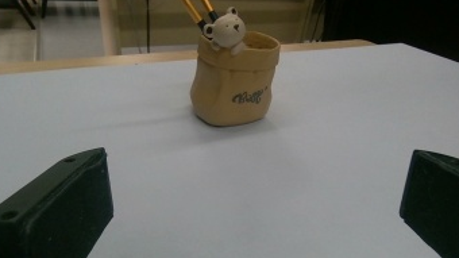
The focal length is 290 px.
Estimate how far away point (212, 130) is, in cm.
28.6
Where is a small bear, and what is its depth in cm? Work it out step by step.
Location: (226, 30)
Edge pixels: (218, 19), (241, 51)
Size in the image = sqrt((241 - 218)**2 + (51 - 19)**2) = 39 px
Actual size ~ 3.1 cm
Distance = focal length * actual size / size in the image = 290 * 3.1 / 39 = 23.1 cm
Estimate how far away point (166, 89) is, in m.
0.349
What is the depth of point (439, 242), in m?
0.078
